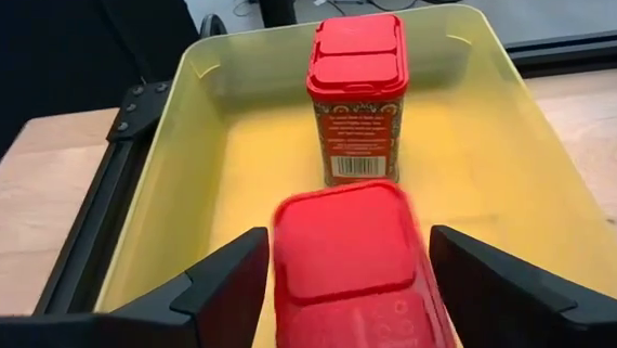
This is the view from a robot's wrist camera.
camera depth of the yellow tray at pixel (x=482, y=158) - 223 mm
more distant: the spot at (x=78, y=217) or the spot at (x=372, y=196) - the spot at (x=78, y=217)
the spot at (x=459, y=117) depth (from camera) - 249 mm
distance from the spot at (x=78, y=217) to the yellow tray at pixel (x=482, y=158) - 255 mm
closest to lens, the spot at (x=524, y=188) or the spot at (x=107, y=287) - the spot at (x=107, y=287)
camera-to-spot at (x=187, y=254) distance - 190 mm
